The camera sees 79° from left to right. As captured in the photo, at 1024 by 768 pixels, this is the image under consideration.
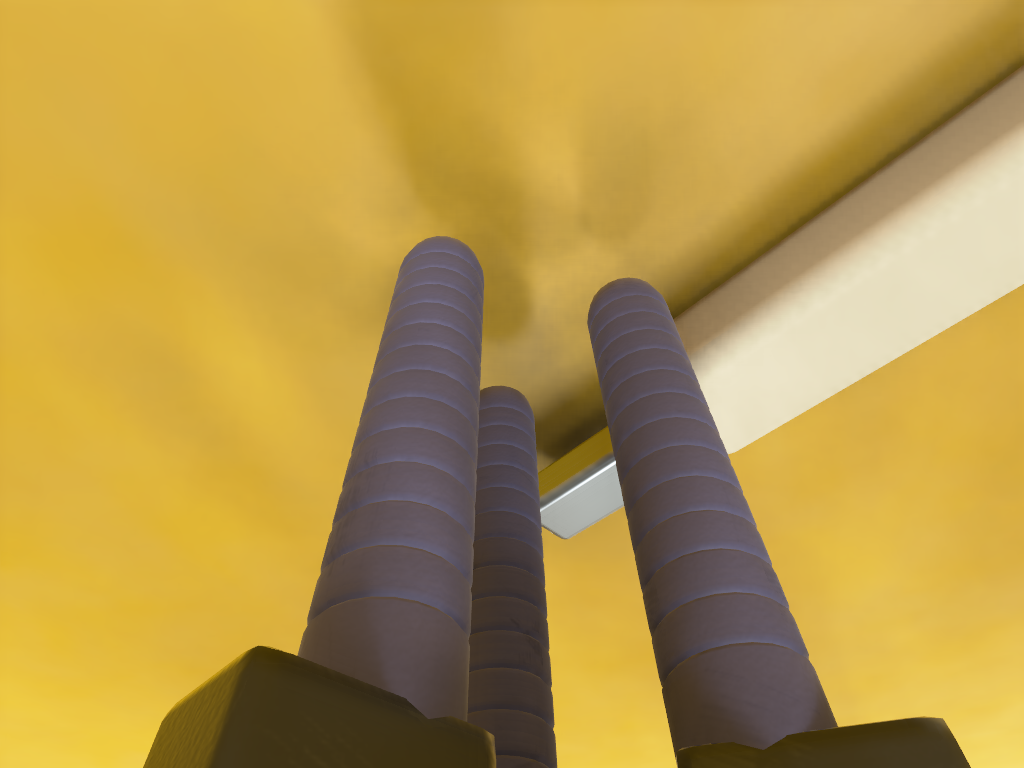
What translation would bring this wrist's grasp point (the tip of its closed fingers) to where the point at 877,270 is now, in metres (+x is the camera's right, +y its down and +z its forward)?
(0.074, -0.010, -0.012)

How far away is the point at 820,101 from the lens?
0.425ft

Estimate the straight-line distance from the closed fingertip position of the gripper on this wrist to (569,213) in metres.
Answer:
0.03

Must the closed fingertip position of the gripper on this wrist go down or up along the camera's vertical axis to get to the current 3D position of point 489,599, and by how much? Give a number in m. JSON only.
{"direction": "down", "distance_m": 0.049}

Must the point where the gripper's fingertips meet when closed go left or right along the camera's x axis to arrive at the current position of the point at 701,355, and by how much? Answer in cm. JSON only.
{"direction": "right", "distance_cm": 4.2}

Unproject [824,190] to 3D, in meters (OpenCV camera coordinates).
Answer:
(0.072, -0.045, 0.142)

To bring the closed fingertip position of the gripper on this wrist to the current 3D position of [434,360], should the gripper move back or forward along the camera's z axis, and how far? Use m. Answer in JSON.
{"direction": "back", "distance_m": 0.052}

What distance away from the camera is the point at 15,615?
0.24 m

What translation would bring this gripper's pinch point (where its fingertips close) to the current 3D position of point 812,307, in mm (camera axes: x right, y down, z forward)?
(63, -3, -6)

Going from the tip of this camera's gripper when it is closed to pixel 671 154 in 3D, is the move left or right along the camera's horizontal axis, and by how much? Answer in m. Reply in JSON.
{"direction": "right", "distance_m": 0.033}

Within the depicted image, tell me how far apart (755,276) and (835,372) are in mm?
30

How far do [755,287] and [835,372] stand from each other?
2.8cm

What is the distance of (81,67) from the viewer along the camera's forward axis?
0.397 feet

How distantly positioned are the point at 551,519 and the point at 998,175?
0.13 m

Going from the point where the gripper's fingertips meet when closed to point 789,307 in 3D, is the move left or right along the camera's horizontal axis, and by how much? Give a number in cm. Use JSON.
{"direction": "right", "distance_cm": 5.9}

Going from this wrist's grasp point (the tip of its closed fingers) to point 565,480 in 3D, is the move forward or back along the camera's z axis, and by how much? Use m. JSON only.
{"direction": "forward", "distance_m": 0.027}

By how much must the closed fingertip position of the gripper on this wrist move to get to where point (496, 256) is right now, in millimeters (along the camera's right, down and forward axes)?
(-6, -17, 10)

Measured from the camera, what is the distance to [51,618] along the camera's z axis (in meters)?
0.25

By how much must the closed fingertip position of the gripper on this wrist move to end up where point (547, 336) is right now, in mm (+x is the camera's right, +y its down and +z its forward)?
(7, 1, 26)

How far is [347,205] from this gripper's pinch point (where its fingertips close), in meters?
0.05
